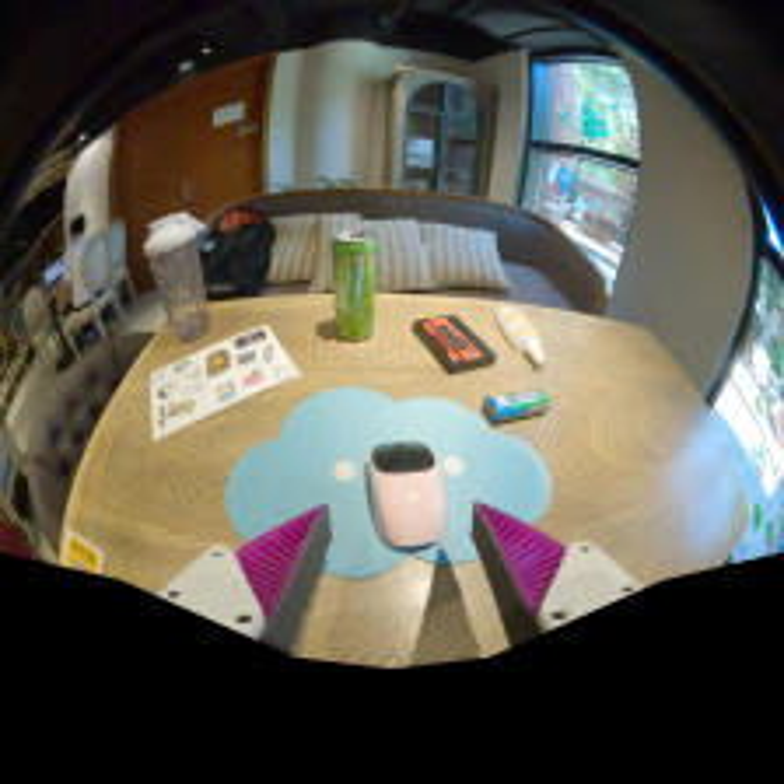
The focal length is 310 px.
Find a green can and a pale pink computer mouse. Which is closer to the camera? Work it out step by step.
Green can: at (351, 253), depth ≈ 35.3 cm
Pale pink computer mouse: at (407, 484), depth ≈ 24.2 cm
Compare the depths: 24.2 < 35.3
Closer to the camera: pale pink computer mouse
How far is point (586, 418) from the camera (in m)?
0.354
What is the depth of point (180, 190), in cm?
193.9
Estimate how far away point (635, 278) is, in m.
1.018
